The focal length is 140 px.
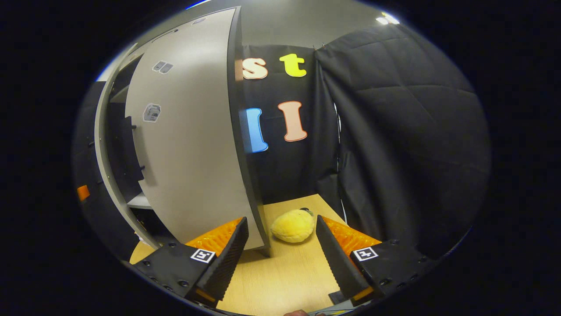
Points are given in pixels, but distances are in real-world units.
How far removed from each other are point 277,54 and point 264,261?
1.438 m

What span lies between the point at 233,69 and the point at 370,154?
2.598 feet

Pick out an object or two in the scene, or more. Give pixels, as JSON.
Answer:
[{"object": "shelf", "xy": [139, 202]}]

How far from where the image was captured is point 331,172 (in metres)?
1.024

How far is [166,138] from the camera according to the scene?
0.195 metres

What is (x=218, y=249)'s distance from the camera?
0.079m

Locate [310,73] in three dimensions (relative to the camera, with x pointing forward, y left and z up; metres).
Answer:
(0.890, -0.233, 0.792)

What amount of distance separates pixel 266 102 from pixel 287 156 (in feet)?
1.463

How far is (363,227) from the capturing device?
2.504 feet

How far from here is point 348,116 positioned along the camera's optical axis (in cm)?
78.5

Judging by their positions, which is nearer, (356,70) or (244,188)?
(244,188)

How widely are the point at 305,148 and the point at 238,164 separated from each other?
79.3 cm

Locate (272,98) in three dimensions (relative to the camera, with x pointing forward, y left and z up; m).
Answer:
(0.853, 0.056, 0.471)

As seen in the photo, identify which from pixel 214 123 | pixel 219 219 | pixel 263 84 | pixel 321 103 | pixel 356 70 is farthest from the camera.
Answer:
pixel 321 103

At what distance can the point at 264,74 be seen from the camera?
31.39 inches

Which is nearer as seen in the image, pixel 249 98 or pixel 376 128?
pixel 376 128

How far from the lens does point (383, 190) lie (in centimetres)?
62.7

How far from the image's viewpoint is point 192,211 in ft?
0.826
